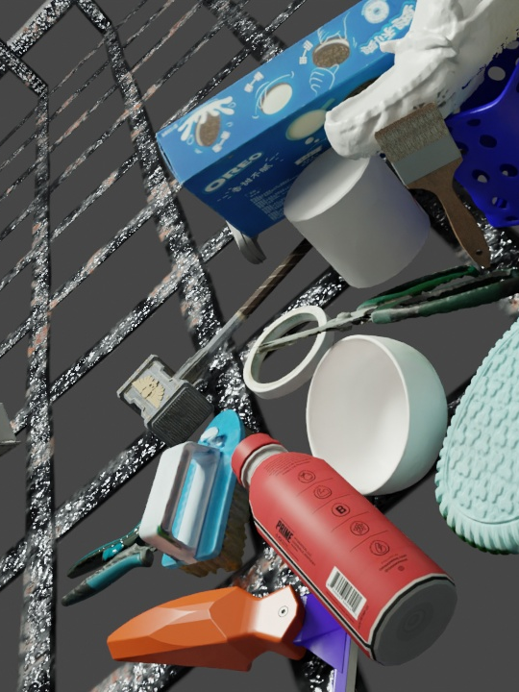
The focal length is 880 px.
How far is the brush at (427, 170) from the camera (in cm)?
62.7
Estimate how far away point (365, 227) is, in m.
0.72
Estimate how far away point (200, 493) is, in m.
0.64
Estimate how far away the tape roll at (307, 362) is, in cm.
76.6
